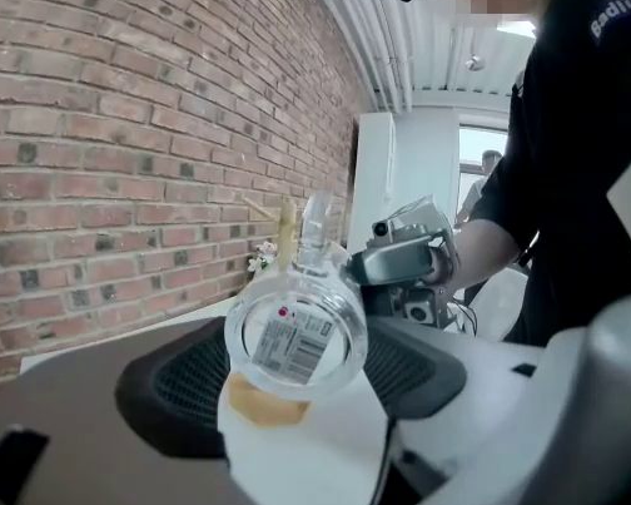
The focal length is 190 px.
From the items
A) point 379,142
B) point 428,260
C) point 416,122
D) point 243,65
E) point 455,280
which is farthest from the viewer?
point 416,122

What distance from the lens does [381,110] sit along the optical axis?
2.23 m

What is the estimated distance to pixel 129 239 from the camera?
1.022 feet

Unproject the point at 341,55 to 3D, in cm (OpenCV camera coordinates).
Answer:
(23.5, -147.2, 99.2)

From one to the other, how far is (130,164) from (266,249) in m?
0.49

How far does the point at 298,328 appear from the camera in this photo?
2.99 inches

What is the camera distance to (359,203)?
1.48m

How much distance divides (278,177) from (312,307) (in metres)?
0.75

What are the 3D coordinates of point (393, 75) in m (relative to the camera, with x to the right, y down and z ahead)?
(0.906, -1.873, 1.478)

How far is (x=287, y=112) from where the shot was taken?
672 mm

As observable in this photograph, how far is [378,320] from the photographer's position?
8.6 centimetres

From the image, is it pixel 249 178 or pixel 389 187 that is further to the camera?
pixel 389 187

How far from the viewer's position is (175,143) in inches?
13.56

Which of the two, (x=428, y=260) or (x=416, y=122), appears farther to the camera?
(x=416, y=122)

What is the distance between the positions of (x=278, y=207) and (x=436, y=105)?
2.93m

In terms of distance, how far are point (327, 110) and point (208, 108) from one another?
2.755 ft

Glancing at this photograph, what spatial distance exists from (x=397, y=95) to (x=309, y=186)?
1952 millimetres

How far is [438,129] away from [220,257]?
3050 mm

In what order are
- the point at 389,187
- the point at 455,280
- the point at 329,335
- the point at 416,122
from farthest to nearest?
the point at 416,122
the point at 389,187
the point at 455,280
the point at 329,335

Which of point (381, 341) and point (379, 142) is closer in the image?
point (381, 341)

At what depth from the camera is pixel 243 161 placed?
1.808 feet

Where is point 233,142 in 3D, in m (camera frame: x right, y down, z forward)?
(-0.254, -0.342, 0.496)

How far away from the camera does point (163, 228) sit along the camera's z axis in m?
0.38
